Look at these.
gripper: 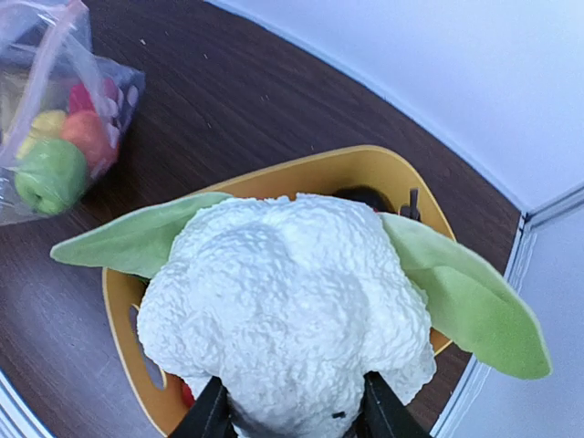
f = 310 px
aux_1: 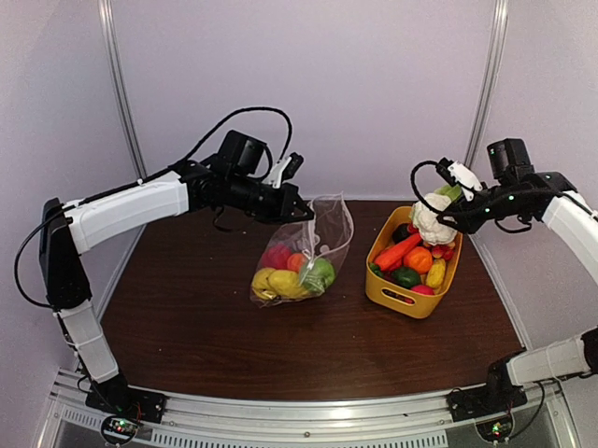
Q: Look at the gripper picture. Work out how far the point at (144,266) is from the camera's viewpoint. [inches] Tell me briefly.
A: 4.2 inches from the camera.
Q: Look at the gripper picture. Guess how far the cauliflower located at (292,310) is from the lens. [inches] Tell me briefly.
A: Close to 2.8 inches.
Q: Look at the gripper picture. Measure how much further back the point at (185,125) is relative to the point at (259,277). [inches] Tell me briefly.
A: Around 13.1 inches deeper.
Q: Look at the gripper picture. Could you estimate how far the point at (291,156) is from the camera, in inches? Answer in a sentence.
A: The depth is 16.4 inches.
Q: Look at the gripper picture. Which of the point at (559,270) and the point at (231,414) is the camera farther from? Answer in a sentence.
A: I'd go with the point at (559,270).
